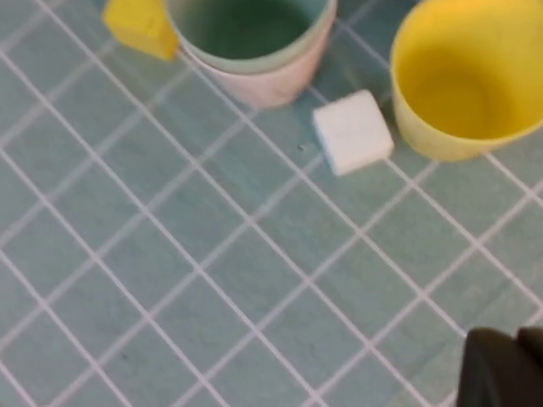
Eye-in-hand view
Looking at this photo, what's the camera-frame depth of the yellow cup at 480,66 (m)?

~0.377m

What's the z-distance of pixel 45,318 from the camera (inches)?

~15.4in

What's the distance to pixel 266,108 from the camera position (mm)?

~402mm

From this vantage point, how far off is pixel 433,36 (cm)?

~35.4cm

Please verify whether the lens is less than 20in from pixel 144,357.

Yep

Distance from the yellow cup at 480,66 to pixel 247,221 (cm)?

~15.7cm

